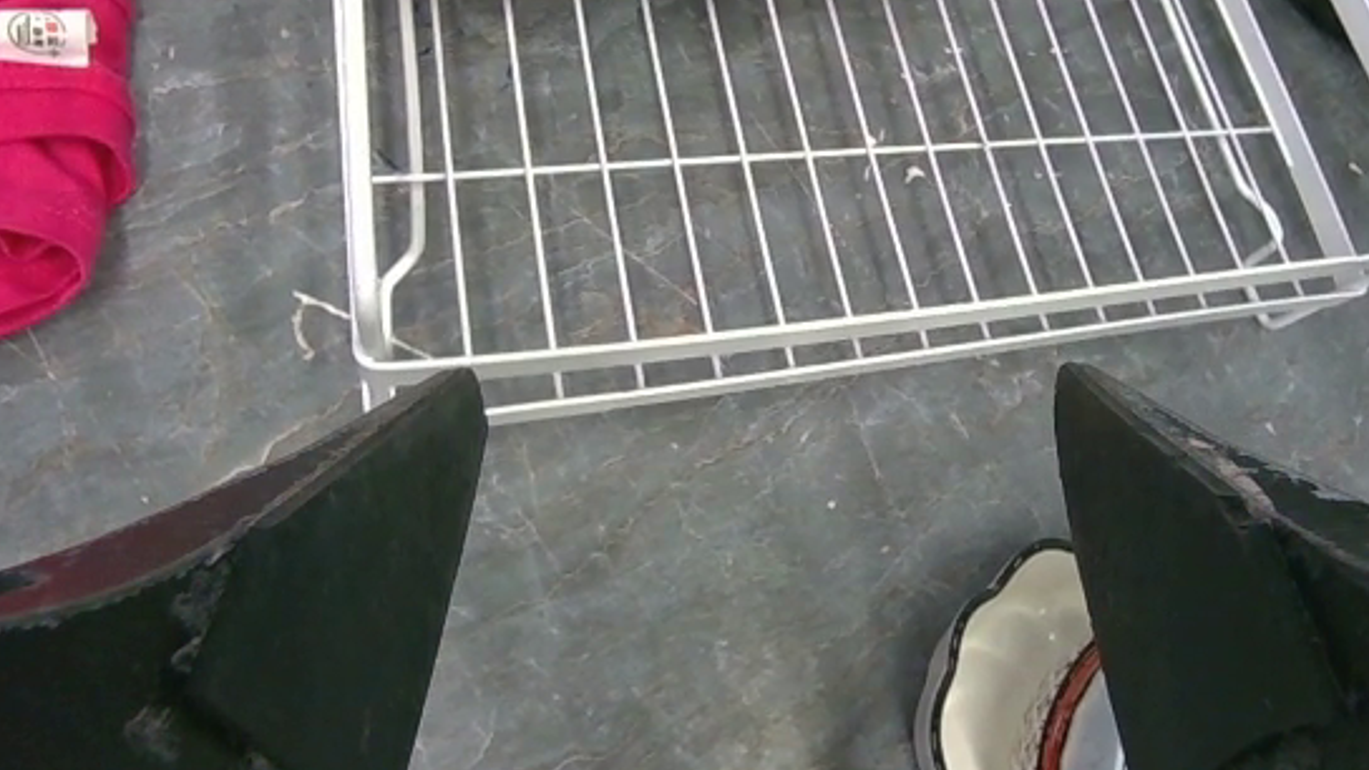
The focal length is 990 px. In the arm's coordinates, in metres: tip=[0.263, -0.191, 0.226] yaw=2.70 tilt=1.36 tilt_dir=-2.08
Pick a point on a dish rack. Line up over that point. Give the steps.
Dish rack: pixel (645, 182)
Going straight down, the gripper lands at: (591, 593)
Offset right in the image ≈ 0.009 m
Offset up in the image ≈ 0.159 m
Image right, in the arm's axes = (cos(yaw), sin(yaw)) = (cos(2.70), sin(2.70)) = (-0.904, 0.427)
Image up, in the arm's axes = (-sin(yaw), cos(yaw)) = (-0.427, -0.904)
Move = offset right * image right + offset up * image up = 0.009 * (-0.904, 0.427) + 0.159 * (-0.427, -0.904) = (-0.076, -0.140) m
Target = tip + move = (0.263, -0.191) + (-0.076, -0.140) = (0.187, -0.331) m
Length of the move = sqrt((-0.076)^2 + (-0.140)^2) = 0.159 m
Lined up before the move (within 0.02 m)? 0.159 >= 0.02, so no
